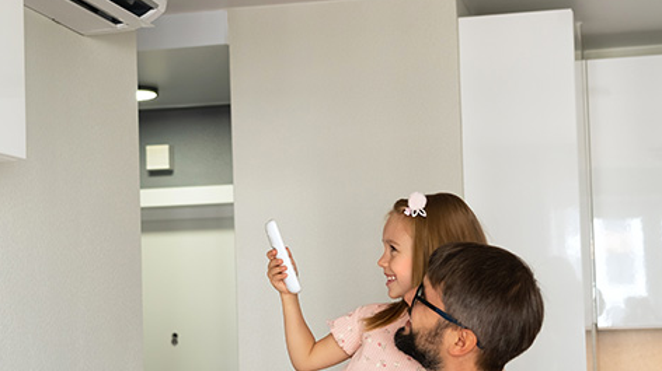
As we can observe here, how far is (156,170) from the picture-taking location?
473 centimetres

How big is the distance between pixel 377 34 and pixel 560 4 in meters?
0.66

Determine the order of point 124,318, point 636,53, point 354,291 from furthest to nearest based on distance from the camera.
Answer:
point 636,53 > point 354,291 > point 124,318

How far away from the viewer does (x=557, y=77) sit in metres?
3.45

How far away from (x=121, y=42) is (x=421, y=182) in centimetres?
116

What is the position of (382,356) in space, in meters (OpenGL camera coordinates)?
(0.11, -0.36, -2.28)

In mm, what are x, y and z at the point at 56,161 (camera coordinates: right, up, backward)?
(-606, 53, -2385)

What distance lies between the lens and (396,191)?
3478mm

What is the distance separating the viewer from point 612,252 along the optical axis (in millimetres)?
3995

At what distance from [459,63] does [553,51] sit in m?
0.30

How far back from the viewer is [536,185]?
3.45 metres

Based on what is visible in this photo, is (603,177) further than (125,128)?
Yes

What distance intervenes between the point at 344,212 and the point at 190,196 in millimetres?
1335

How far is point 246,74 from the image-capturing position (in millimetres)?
3598

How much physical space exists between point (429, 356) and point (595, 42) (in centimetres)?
285

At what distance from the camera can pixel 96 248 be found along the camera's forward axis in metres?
2.54

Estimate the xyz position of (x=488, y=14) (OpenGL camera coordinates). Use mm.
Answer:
(551, 597, -3835)

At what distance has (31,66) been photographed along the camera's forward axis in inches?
90.2

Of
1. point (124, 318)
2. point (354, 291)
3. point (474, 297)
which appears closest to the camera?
point (474, 297)

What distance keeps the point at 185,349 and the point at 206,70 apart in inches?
53.6

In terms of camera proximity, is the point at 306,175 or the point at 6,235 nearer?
the point at 6,235

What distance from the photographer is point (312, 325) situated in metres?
3.46

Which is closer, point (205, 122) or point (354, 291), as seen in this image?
point (354, 291)
